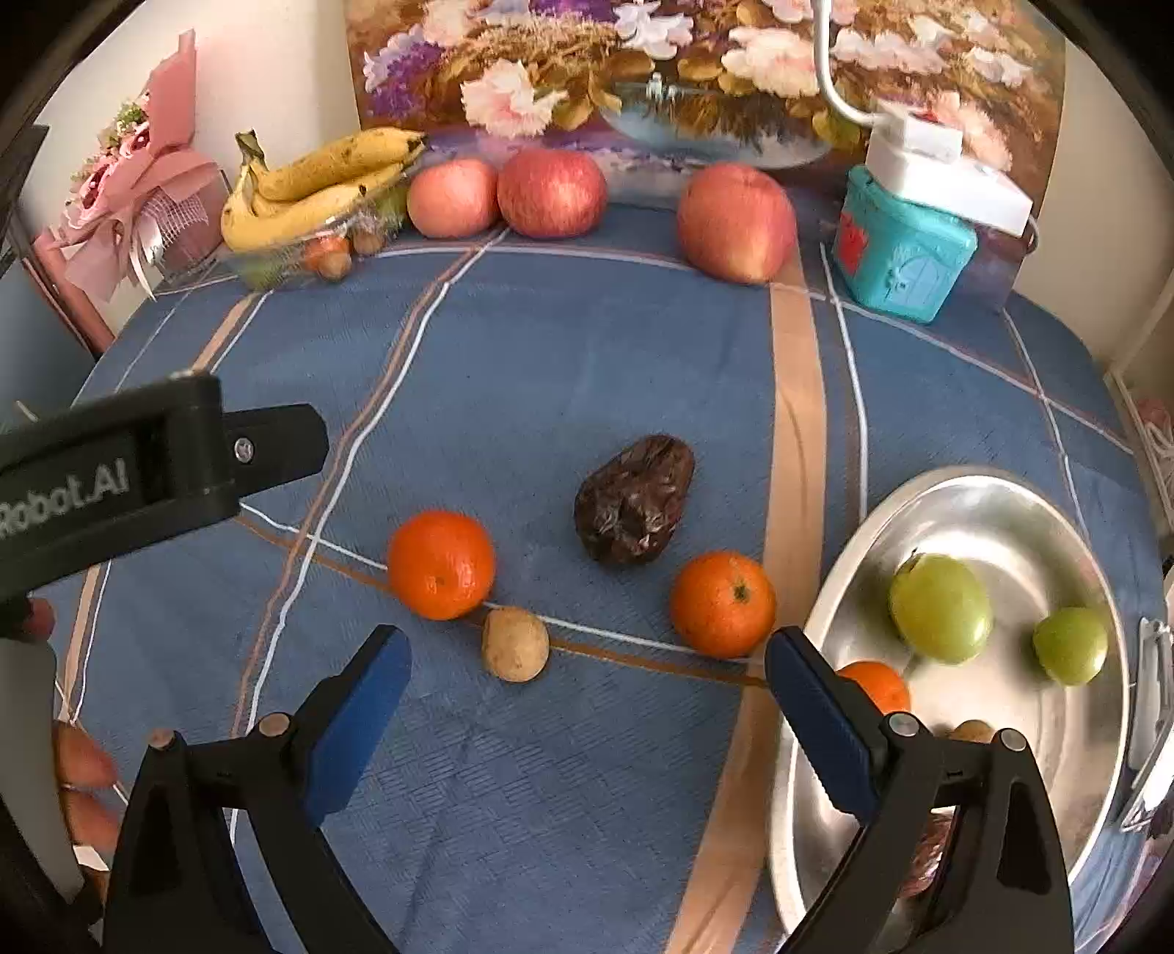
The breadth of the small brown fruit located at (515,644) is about 23 mm.
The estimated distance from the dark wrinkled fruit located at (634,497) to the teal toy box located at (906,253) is 229 mm.
